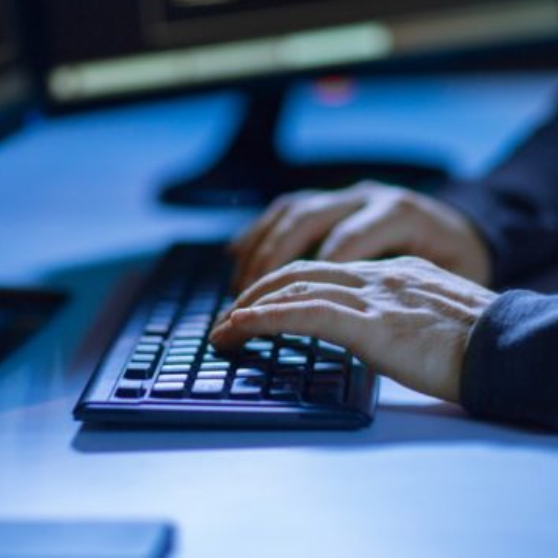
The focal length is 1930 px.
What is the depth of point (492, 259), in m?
1.317
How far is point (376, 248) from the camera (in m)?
1.266
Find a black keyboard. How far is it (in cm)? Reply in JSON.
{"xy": [210, 376], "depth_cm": 109.0}
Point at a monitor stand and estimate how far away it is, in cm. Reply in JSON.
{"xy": [282, 176], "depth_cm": 161.8}
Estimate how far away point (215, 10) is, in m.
1.514
